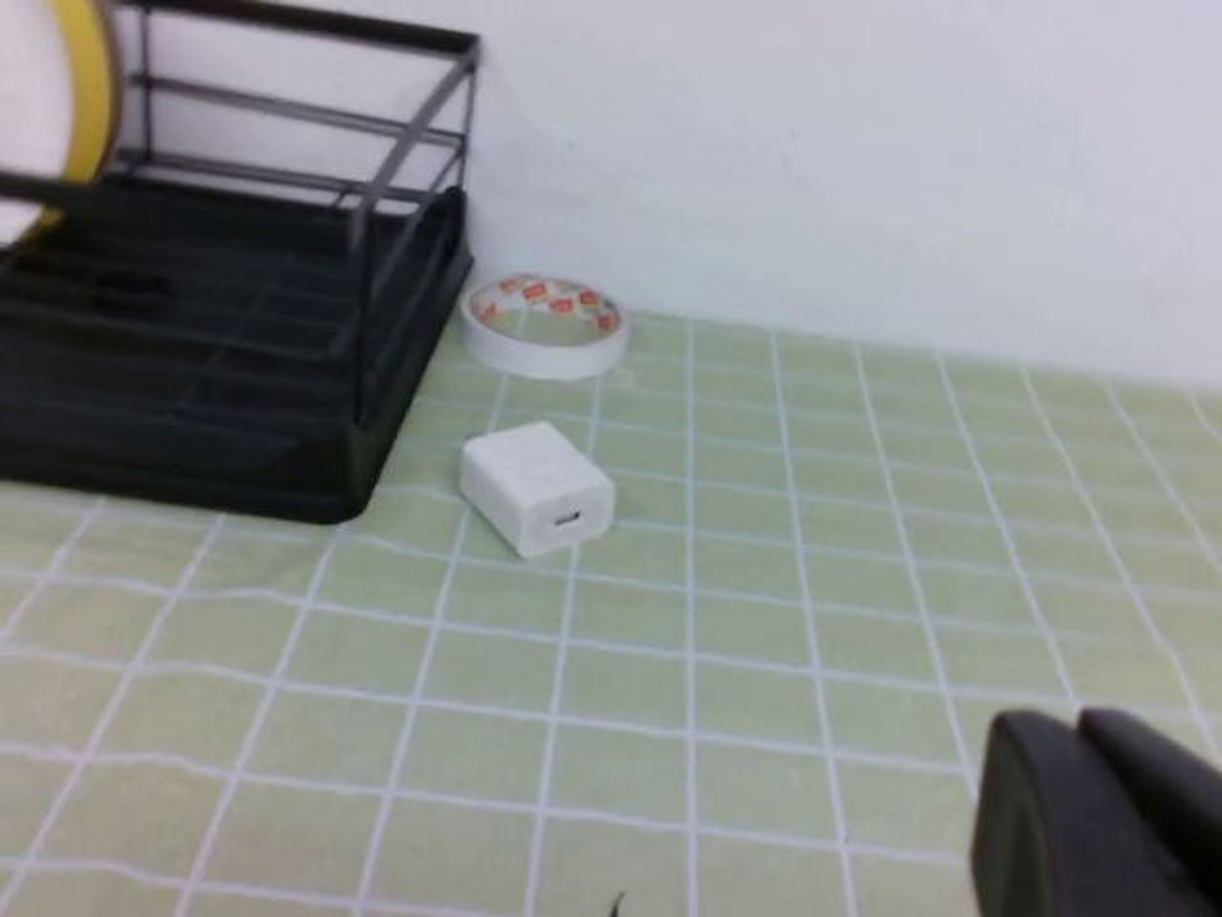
**Question:** Tell me how wide the white charger @ (548, 501) is. (in m) Roughly is fine. Digits only.
**Answer:** 0.06

**Question:** Judging from the image, how far is the rack @ (222, 323) from the tape roll @ (531, 325) in m? Roughly is fine. Digits only.
**Answer:** 0.17

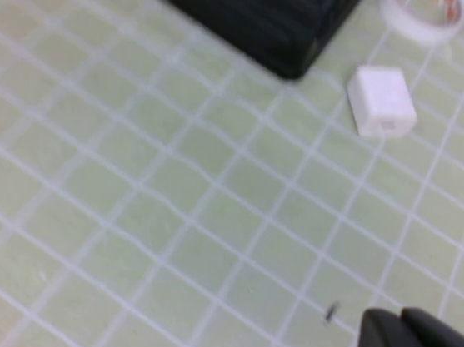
**Question:** Tell me how wide the white block @ (377, 91) is. (in m) Roughly is fine. Digits only.
**Answer:** 0.05

**Question:** Judging from the image, how far is the white block @ (377, 91) from the tape roll @ (420, 31) in m? Roughly is fine. Digits only.
**Answer:** 0.14

